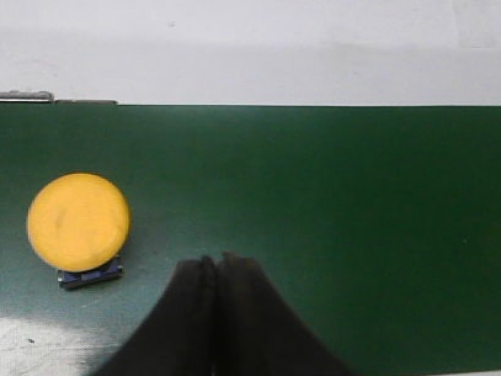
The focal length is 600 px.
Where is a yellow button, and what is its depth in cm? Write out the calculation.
Position in the image: (80, 215)
Endpoints: (27, 221), (129, 221)
Apparent size = 129 − 27 = 102 px
True size ≈ 4.3 cm
Depth = focal length × true size / apparent size = 600 × 4.3 / 102 = 25.3 cm
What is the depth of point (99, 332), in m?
0.289
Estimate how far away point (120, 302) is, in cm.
29.4
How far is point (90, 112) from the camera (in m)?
0.318
